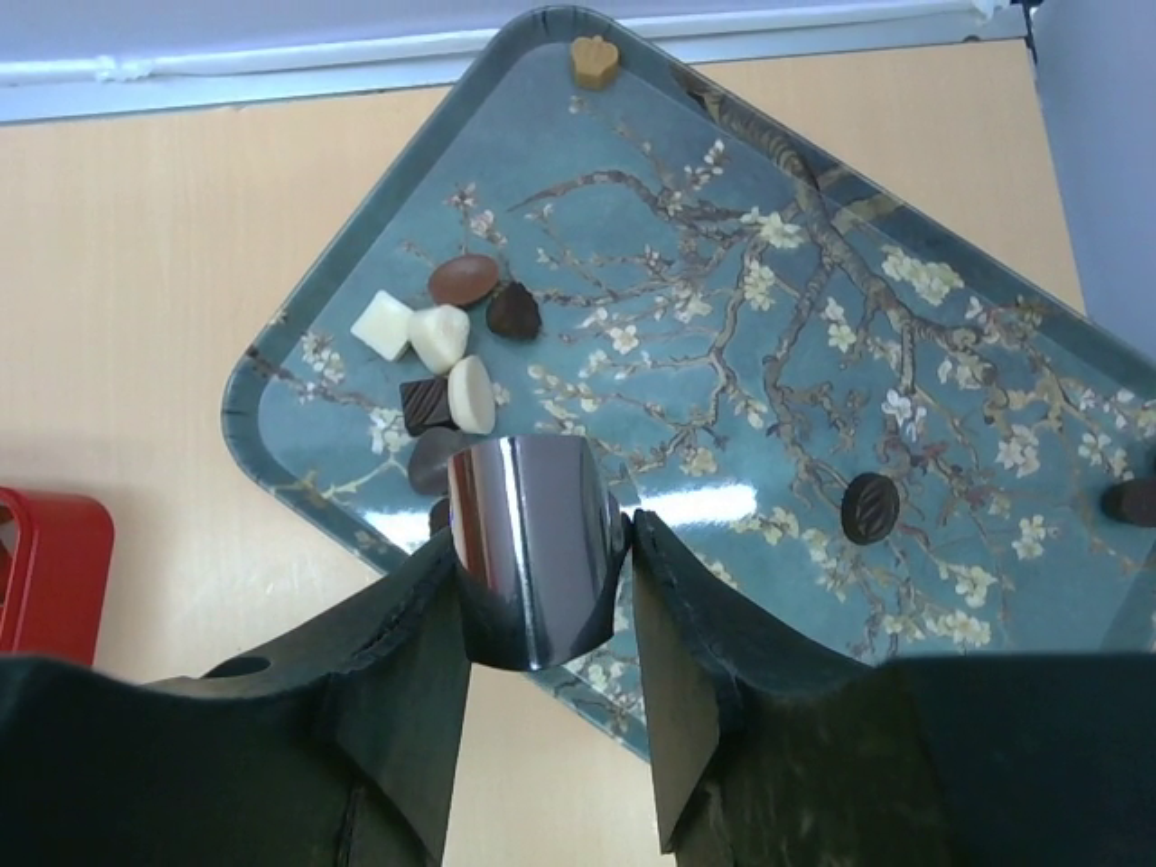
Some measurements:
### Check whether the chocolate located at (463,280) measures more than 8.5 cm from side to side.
no

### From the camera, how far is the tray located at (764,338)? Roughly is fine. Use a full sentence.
The tray located at (764,338) is at a depth of 37 cm.

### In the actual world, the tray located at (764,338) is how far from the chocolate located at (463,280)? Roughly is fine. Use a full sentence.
Between the tray located at (764,338) and the chocolate located at (463,280), the distance is 16 cm.

